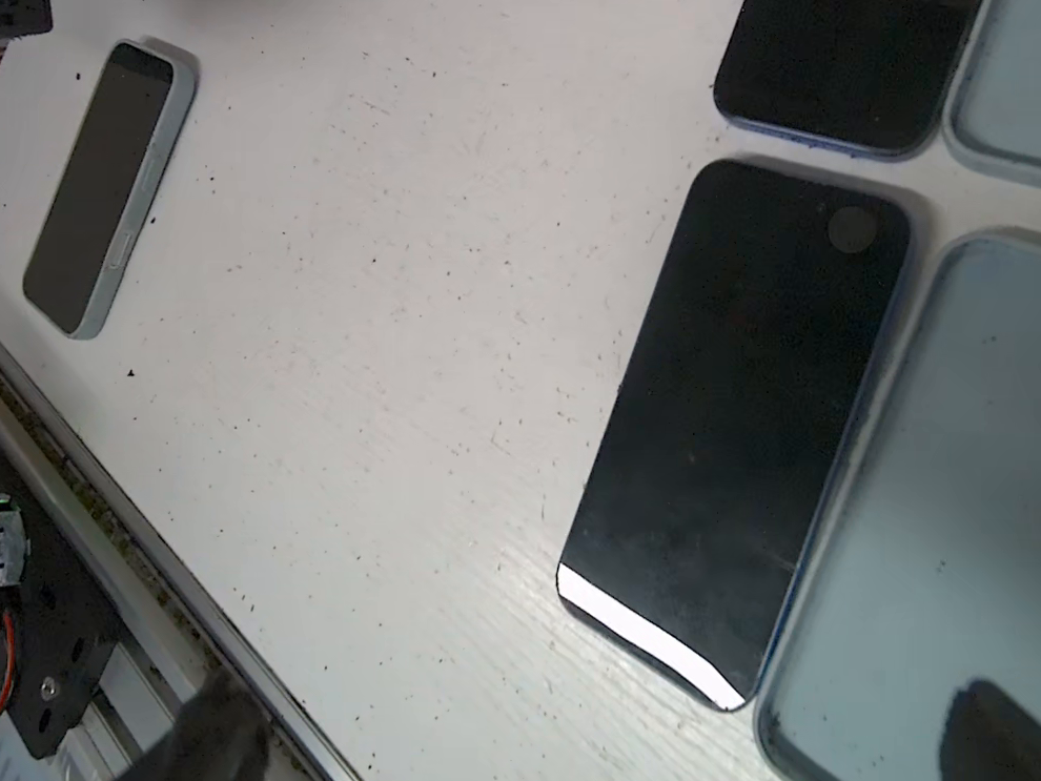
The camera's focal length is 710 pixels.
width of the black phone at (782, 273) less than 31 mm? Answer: no
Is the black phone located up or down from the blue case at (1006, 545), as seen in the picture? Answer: up
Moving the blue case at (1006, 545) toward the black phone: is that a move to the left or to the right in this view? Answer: left
